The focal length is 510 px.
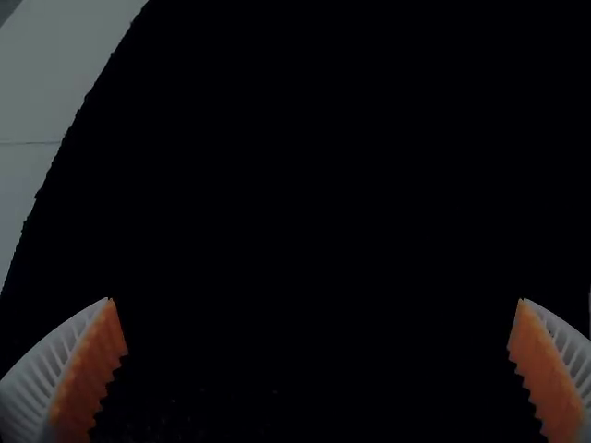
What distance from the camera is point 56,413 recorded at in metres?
0.08

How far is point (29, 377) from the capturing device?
0.09 meters

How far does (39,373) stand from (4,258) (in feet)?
0.64

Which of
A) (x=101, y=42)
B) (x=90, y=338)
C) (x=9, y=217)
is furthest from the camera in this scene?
(x=101, y=42)

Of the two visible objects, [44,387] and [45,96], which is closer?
[44,387]

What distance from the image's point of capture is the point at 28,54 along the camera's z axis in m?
0.33

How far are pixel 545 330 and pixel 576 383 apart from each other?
0.73 inches

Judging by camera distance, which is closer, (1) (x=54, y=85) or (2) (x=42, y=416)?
(2) (x=42, y=416)

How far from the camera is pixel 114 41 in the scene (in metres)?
0.33

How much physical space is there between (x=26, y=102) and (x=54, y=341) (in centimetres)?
28.1

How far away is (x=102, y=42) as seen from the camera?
328 millimetres

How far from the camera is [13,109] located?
0.30 metres

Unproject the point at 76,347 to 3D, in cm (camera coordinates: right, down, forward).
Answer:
(-5.6, 2.6, 10.0)

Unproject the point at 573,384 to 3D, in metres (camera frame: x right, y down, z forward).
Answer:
(0.053, 0.032, 0.090)

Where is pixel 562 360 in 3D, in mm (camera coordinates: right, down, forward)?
(53, 29, 97)

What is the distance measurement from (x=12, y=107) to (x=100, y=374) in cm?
29.0

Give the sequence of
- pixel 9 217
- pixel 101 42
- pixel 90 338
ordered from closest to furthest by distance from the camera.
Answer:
pixel 90 338, pixel 9 217, pixel 101 42

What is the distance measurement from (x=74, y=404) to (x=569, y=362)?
10.8 cm

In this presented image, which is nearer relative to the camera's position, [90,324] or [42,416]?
[42,416]

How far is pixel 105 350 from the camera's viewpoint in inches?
4.37

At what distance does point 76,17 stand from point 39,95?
0.334 ft

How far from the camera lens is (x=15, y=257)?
0.22 m

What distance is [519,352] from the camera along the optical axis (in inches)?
4.66
